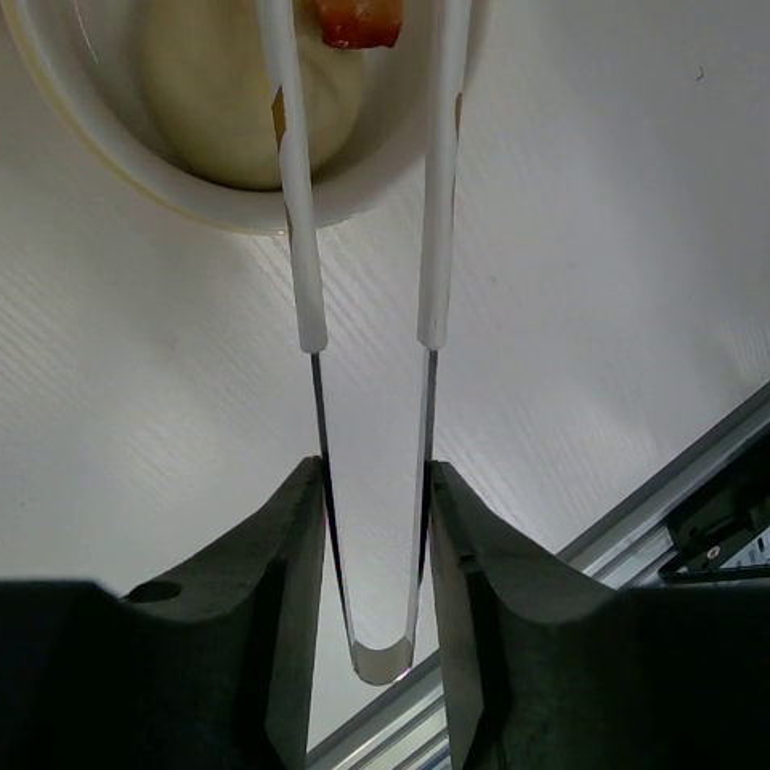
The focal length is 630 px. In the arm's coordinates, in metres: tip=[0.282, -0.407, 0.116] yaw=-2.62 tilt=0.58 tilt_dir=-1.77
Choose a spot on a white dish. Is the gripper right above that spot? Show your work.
White dish: pixel (100, 48)
Going straight down, the gripper lands at: (277, 335)
Offset right in the picture ≈ -0.046 m
Offset up in the picture ≈ 0.091 m
Picture right, in the arm's axes = (cos(yaw), sin(yaw)) = (cos(-2.62), sin(-2.62)) = (-0.867, -0.498)
Picture up, in the arm's axes = (-sin(yaw), cos(yaw)) = (0.498, -0.867)
Move = offset right × picture right + offset up × picture up = -0.046 × (-0.867, -0.498) + 0.091 × (0.498, -0.867) = (0.085, -0.056) m
New position = tip + move = (0.282, -0.407) + (0.085, -0.056) = (0.367, -0.463) m
Distance to move = √(0.085² + (-0.056)²) = 0.102 m
Lined up (within 0.02 m)? 0.102 ≥ 0.02, so no
